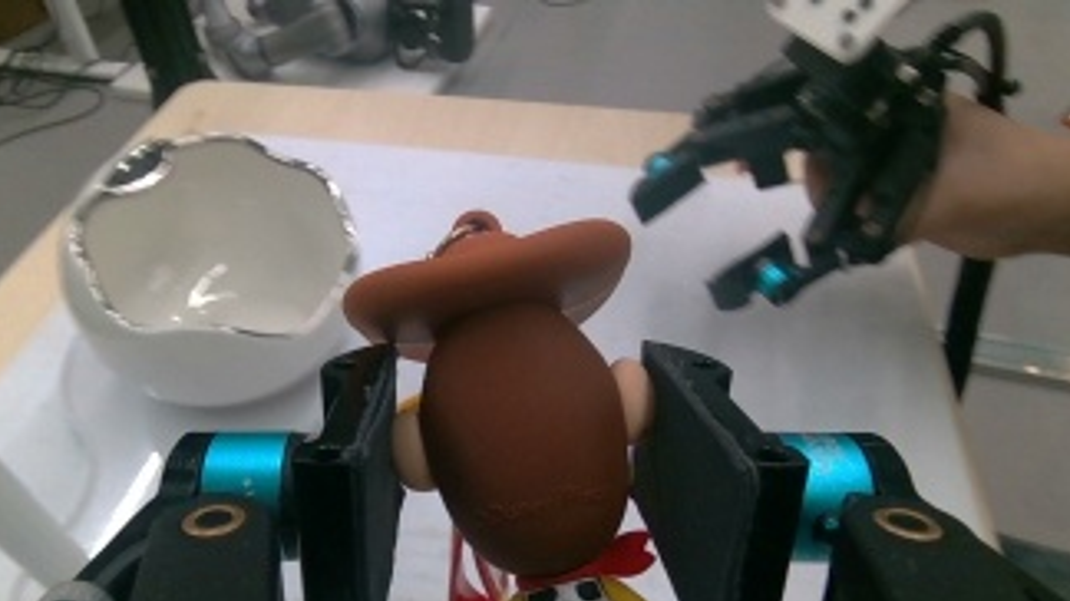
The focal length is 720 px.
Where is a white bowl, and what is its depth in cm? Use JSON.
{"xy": [209, 252], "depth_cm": 37.2}
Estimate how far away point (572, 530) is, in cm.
9.2
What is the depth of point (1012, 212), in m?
0.316
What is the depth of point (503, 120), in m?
0.581
